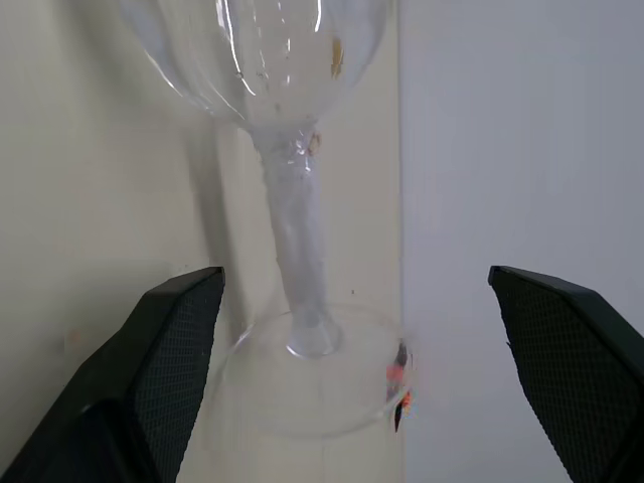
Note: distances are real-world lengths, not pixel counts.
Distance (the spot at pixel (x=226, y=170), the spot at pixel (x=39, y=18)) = 67 millimeters
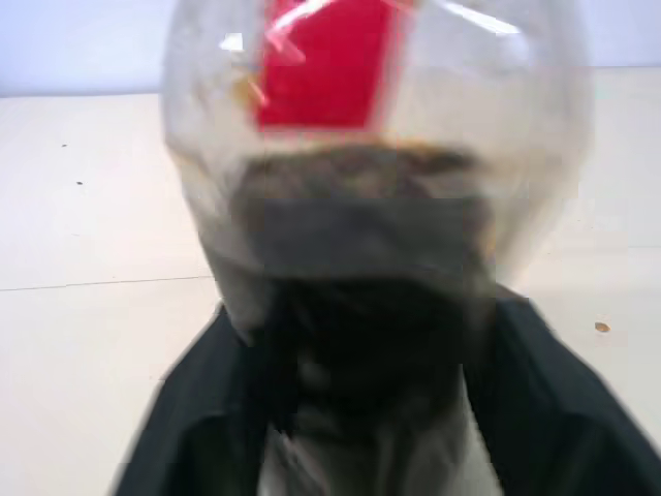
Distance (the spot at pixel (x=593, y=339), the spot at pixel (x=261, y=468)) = 130 millimeters
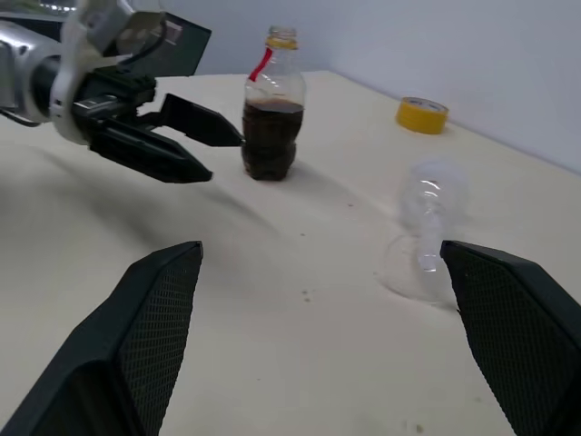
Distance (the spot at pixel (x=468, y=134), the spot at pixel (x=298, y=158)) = 403 millimeters
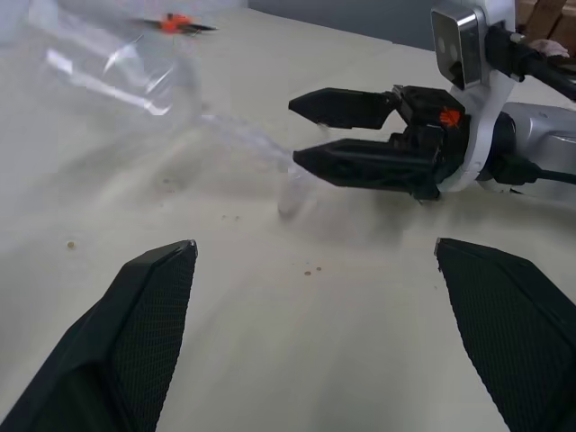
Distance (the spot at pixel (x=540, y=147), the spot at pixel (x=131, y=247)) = 260 millimeters
